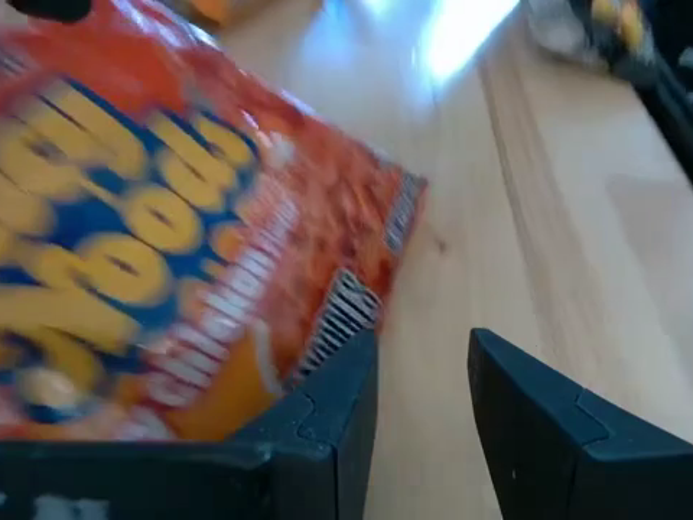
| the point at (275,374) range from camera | 9.7 cm |
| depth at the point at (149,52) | 11.3 cm |
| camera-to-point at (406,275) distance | 15.8 cm |
